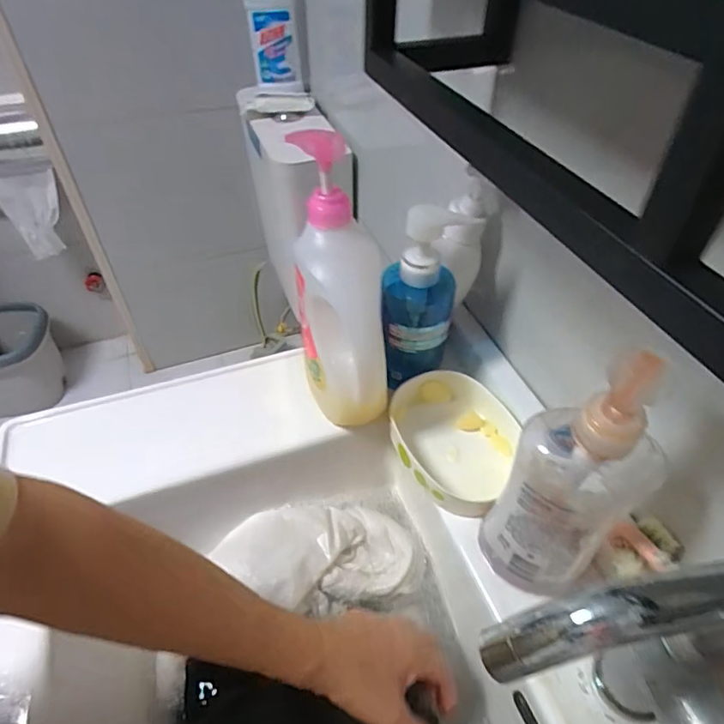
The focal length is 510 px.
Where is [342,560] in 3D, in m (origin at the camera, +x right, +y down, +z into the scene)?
(-0.018, 0.190, 0.484)

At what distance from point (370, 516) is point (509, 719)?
20.2 centimetres

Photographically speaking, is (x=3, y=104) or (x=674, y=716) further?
(x=3, y=104)

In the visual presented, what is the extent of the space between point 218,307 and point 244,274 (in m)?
0.263

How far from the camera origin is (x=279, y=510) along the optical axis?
50.0cm

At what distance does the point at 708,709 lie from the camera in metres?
0.278

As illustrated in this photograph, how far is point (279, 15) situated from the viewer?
32.69 inches

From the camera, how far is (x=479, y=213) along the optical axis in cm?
46.6

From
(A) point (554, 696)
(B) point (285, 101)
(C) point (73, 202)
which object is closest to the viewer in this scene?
(A) point (554, 696)

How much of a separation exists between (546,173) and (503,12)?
203 mm

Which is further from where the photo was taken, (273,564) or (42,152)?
(42,152)

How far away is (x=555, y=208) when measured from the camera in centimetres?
22.9

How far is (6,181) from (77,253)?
261 mm

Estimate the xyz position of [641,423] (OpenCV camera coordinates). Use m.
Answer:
(0.153, 0.034, 0.278)

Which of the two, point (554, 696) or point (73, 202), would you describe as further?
point (73, 202)

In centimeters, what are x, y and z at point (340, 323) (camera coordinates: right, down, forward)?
(-1.8, -3.2, 43.0)

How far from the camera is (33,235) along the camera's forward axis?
58.59 inches

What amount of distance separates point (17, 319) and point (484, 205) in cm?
170.6

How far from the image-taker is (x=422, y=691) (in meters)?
0.429

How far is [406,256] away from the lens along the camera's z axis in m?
0.441

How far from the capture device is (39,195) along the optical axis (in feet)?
4.596

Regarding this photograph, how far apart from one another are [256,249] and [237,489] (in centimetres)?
131.3

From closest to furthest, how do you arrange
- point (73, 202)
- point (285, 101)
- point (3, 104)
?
point (285, 101), point (3, 104), point (73, 202)
